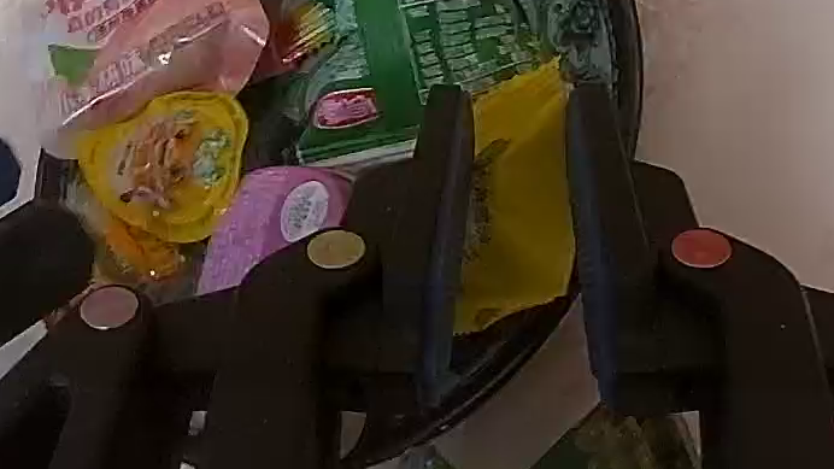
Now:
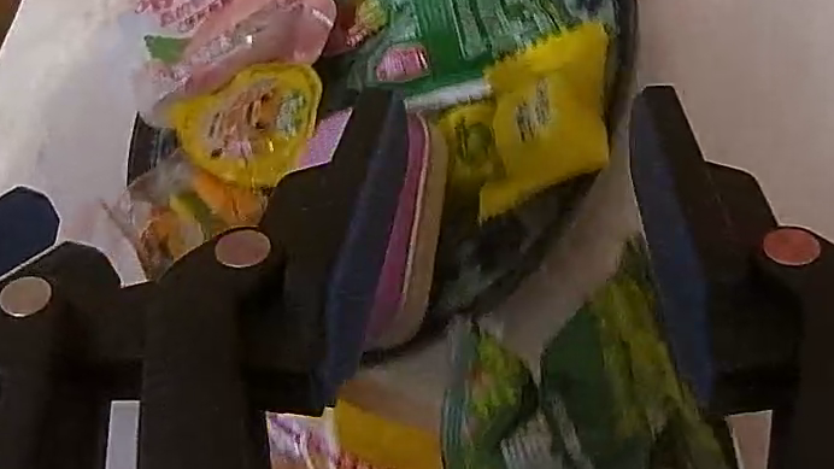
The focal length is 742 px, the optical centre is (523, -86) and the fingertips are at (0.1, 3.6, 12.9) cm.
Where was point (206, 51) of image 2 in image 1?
[115, 70]
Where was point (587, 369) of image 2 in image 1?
out of view
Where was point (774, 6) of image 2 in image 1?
[790, 44]
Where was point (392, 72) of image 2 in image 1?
[333, 118]
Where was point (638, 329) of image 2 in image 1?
out of view
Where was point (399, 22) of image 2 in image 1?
[343, 54]
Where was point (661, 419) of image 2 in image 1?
out of view
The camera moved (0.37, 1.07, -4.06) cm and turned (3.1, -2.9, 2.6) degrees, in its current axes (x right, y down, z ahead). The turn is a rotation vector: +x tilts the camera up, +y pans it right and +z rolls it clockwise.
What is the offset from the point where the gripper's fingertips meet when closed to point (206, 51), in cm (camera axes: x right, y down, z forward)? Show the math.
In image 1: (115, 70)
Lens distortion: too large to triangulate
Depth by eye ≈ 20.4 cm
Right of the camera ≈ -9.4 cm
Down from the camera ≈ 4.1 cm
Offset = (right, down, depth) − fingertips = (-9.4, 4.1, 20.4) − (0.1, 3.6, 12.9) = (-9.5, 0.5, 7.5) cm
Between the fingers? no
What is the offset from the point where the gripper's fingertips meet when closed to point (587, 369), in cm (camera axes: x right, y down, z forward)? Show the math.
In image 1: out of view, so can't triangulate
Depth by eye ≈ 12.0 cm
Right of the camera ≈ 1.2 cm
Down from the camera ≈ 8.5 cm
Offset = (right, down, depth) − fingertips = (1.2, 8.5, 12.0) − (0.1, 3.6, 12.9) = (1.1, 4.9, -0.9) cm
Between the fingers? no
